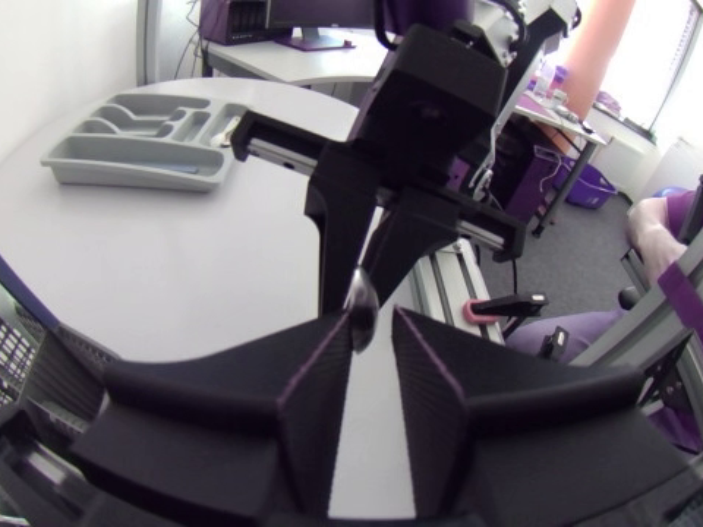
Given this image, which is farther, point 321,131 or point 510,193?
point 510,193

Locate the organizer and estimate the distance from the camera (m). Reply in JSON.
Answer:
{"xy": [139, 139], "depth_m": 0.439}

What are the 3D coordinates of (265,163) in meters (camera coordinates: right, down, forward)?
(-0.147, -0.168, 0.533)

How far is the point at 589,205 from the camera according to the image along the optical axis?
222.0 centimetres

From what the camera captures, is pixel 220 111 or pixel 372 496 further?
pixel 220 111

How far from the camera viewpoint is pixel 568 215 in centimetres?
212.8

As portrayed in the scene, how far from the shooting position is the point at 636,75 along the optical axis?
1870 mm

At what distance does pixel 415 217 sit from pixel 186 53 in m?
1.633

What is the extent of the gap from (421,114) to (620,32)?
2335 millimetres

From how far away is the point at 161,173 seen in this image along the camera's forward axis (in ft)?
1.323

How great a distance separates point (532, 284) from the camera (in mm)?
1544

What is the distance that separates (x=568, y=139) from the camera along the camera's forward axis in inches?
58.35

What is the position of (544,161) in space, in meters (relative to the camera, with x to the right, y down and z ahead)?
(0.953, -0.495, 1.393)

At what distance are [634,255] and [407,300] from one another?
446mm

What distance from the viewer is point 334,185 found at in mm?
138

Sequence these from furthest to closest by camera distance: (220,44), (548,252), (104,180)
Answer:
(548,252) > (220,44) > (104,180)

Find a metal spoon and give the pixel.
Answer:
(359, 293)

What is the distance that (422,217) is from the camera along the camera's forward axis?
0.484 feet

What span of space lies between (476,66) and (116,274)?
414mm
